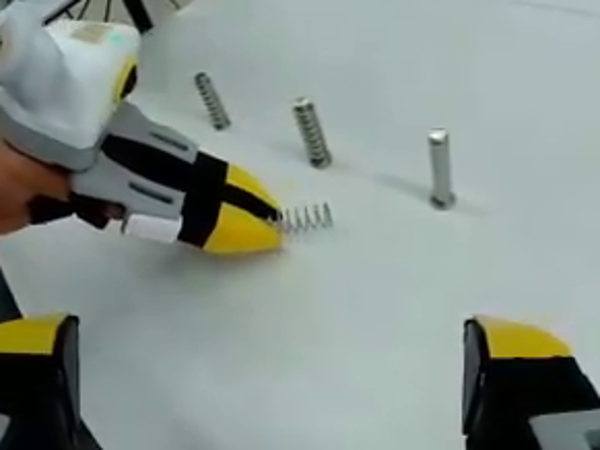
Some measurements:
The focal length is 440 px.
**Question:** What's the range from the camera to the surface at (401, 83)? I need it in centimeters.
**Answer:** About 37.9 centimeters

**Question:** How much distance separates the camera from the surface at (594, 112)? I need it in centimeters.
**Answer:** About 28.4 centimeters

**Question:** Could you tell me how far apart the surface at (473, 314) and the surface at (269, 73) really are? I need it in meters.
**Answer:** About 0.340 meters

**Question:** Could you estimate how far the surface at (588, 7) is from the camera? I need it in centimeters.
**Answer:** About 37.4 centimeters

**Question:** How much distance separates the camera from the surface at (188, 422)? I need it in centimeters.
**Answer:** About 22.8 centimeters

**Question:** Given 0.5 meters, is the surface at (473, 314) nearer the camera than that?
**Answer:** Yes

